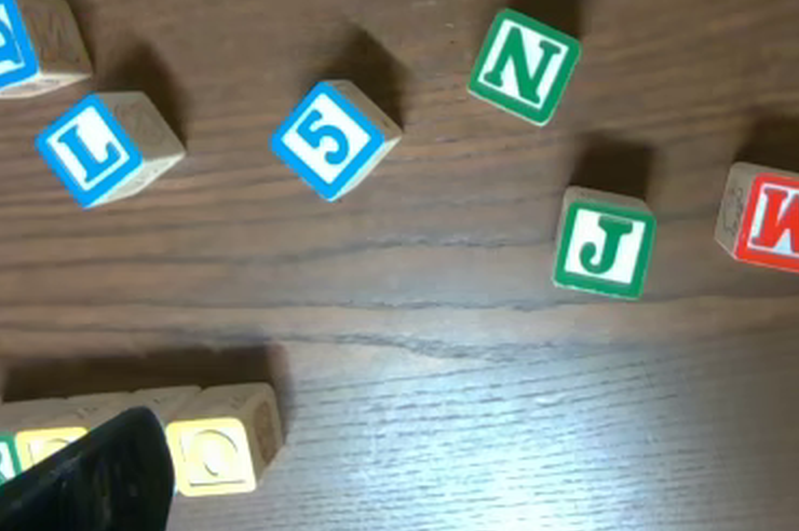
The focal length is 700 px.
How far are you from the yellow cube at column 225, row 428? Measure from the fingertips. (Unit: inches) No need to be exact.
Answer:
8
